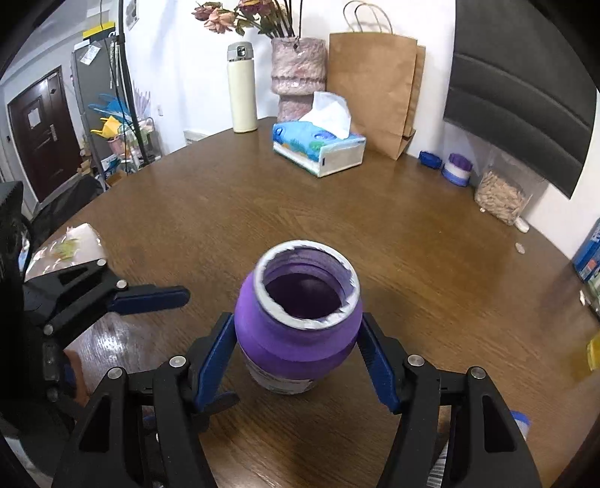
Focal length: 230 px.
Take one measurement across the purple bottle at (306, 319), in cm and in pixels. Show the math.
Real size ≈ 5.4 cm
Endpoints: (237, 301), (357, 334)
Apparent size = √((357 - 237)² + (334 - 301)²) = 124 px
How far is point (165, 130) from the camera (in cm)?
121.5
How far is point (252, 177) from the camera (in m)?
0.338
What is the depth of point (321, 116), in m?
0.338
